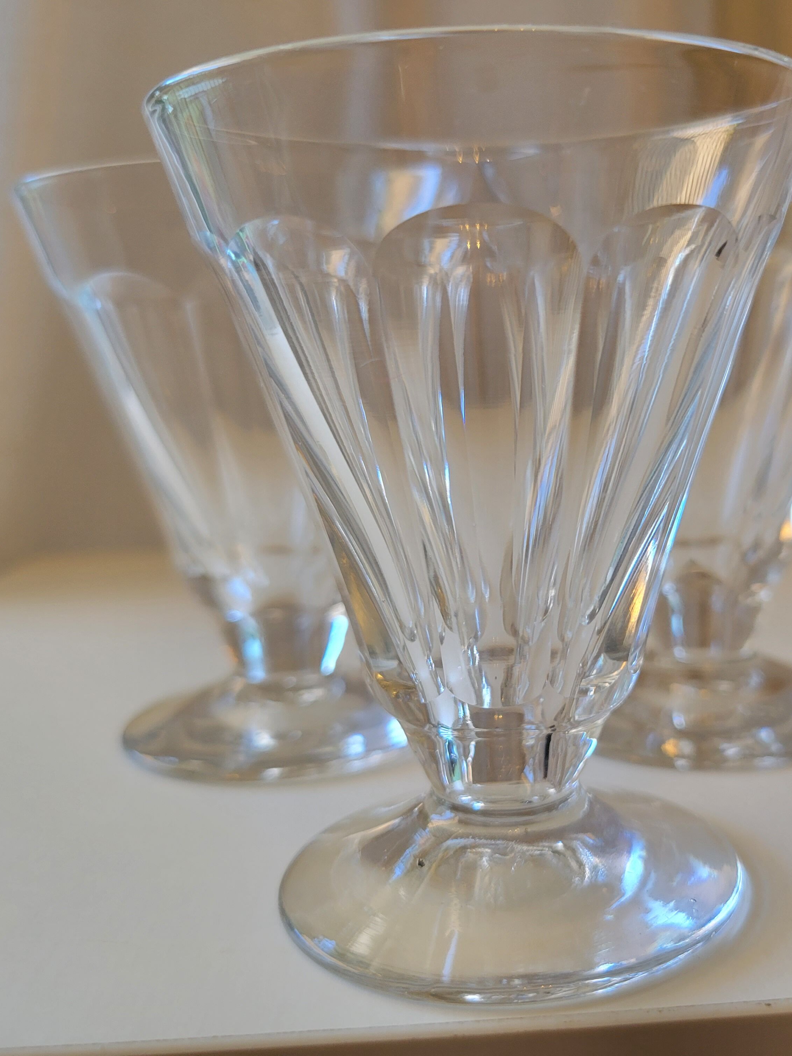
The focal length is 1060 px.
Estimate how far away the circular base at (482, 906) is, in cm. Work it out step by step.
Edges: (279, 906), (743, 888)
Physical span ≈ 6.4 cm
Span in the image = √((743 - 279)² + (906 - 888)²) = 464 px
Distance from the camera = focal length × physical span / span in the image = 1060 × 6.4 / 464 = 14.6 cm
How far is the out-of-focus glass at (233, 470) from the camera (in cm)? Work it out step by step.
Edges: (36, 174), (280, 778)
Physical span ≈ 12.1 cm
Span in the image = √((280 - 36)² + (778 - 174)²) = 651 px
Distance from the camera = focal length × physical span / span in the image = 1060 × 12.1 / 651 = 19.7 cm
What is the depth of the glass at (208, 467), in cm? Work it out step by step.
Edges: (37, 174), (279, 779)
Physical span ≈ 12.1 cm
Span in the image = √((279 - 37)² + (779 - 174)²) = 652 px
Distance from the camera = focal length × physical span / span in the image = 1060 × 12.1 / 652 = 19.7 cm
